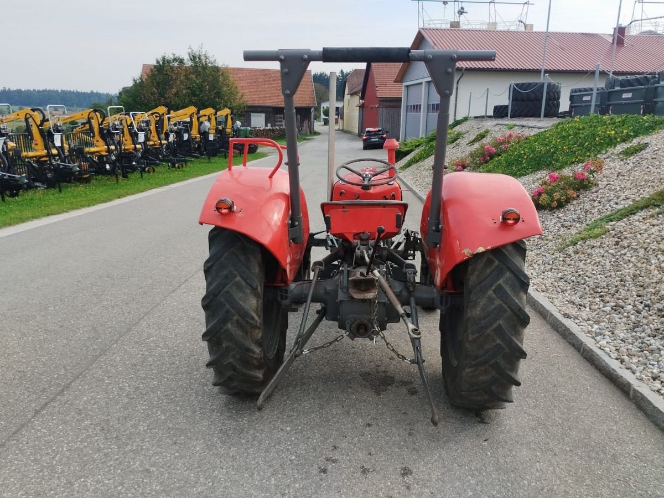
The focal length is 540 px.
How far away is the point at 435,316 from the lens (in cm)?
505

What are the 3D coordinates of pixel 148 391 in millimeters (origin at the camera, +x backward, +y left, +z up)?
(-3602, 1234, -958)

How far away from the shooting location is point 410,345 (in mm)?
4434

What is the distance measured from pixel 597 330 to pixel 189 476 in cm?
338

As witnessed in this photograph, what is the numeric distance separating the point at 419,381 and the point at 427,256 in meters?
0.88

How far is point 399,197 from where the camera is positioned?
4.04 m

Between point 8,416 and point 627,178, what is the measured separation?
24.4 feet

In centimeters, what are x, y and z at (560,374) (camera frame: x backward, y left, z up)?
(-392, -167, -92)

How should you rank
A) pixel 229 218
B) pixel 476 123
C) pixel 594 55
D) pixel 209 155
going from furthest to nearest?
pixel 594 55
pixel 209 155
pixel 476 123
pixel 229 218

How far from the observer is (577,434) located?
3.14m

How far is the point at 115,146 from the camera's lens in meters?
16.0

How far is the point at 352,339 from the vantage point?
10.6ft

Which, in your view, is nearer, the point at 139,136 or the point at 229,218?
the point at 229,218

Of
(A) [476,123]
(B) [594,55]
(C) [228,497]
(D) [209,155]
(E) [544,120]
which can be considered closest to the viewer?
(C) [228,497]

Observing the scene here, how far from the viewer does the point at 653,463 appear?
9.45 feet

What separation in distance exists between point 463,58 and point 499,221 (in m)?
0.89

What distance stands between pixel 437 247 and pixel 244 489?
1.75m

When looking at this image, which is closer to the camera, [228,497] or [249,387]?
[228,497]

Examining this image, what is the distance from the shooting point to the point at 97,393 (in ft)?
11.7

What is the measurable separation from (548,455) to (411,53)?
2279 millimetres

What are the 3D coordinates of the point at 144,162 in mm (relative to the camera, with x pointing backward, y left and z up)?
(-18609, 6528, 2990)

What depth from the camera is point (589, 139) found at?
928 cm
